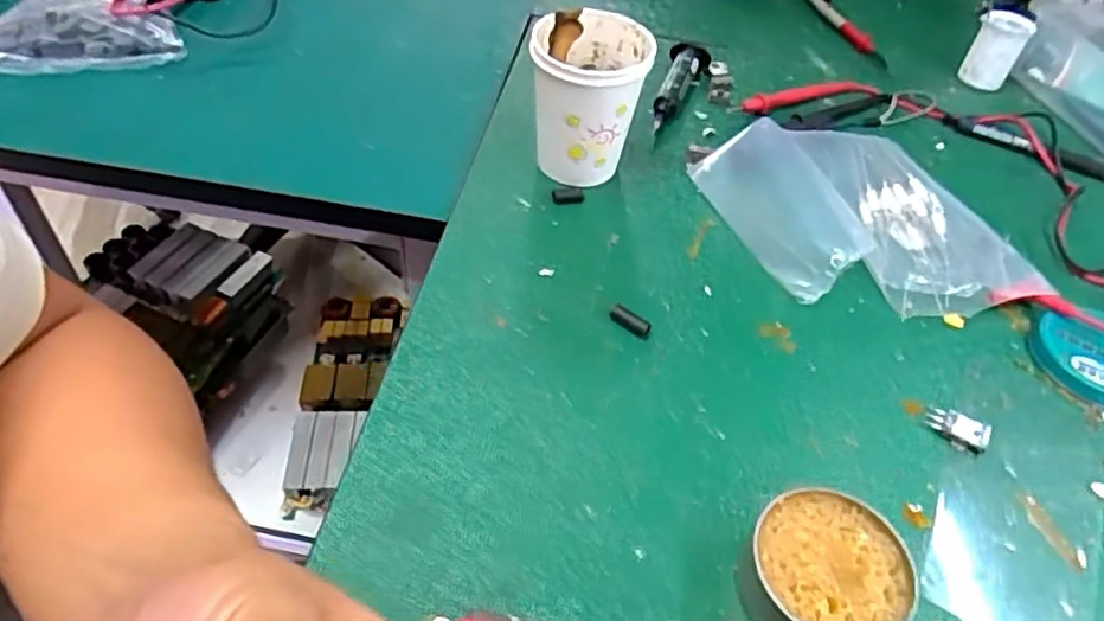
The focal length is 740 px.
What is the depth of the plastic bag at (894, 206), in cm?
46.6
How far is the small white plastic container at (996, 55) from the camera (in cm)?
60.5
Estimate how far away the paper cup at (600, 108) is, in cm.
47.0
